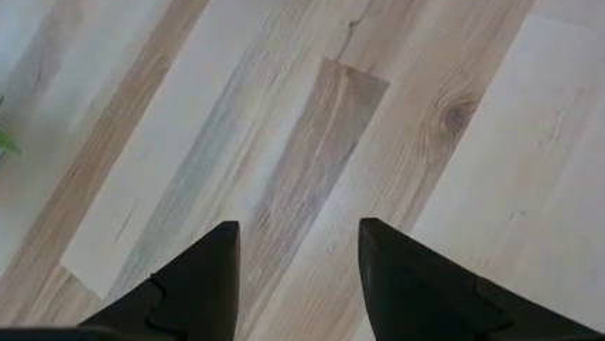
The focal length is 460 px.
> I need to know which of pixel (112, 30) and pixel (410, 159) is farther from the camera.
pixel (112, 30)
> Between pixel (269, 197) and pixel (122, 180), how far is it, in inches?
3.9
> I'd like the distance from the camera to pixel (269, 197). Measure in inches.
9.8
